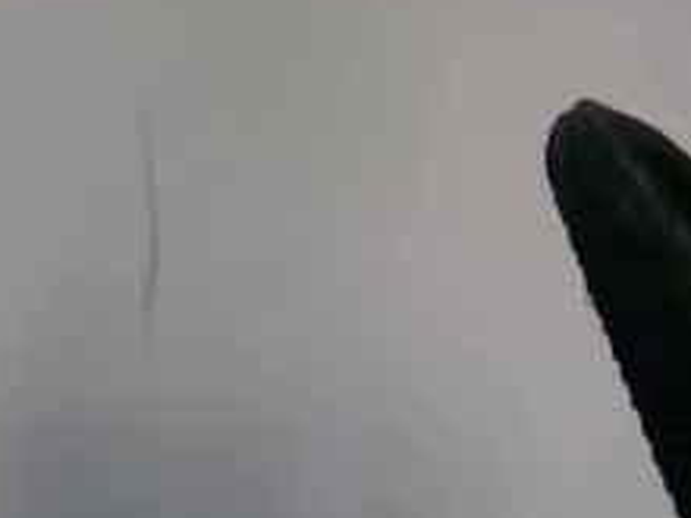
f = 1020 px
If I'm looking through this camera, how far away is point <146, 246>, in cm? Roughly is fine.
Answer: 32 centimeters
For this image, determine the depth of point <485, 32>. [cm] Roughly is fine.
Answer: 37 centimeters
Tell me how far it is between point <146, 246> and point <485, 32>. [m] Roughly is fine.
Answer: 0.14 meters
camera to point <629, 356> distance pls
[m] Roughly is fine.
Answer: 0.12 meters
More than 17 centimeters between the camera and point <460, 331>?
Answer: yes
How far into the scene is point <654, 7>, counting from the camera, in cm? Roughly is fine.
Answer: 39 centimeters
